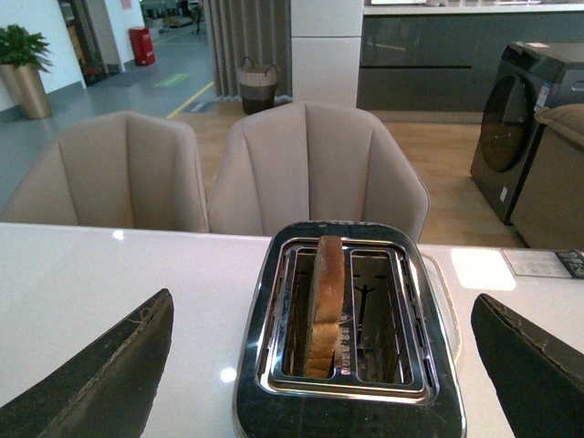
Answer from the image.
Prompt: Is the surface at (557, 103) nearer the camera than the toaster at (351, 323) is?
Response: No.

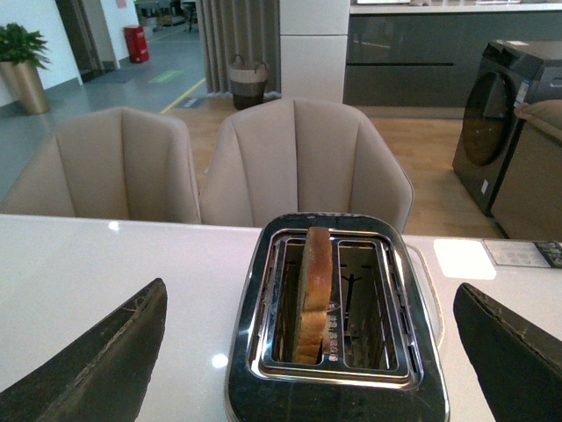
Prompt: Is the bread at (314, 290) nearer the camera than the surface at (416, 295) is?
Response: Yes.

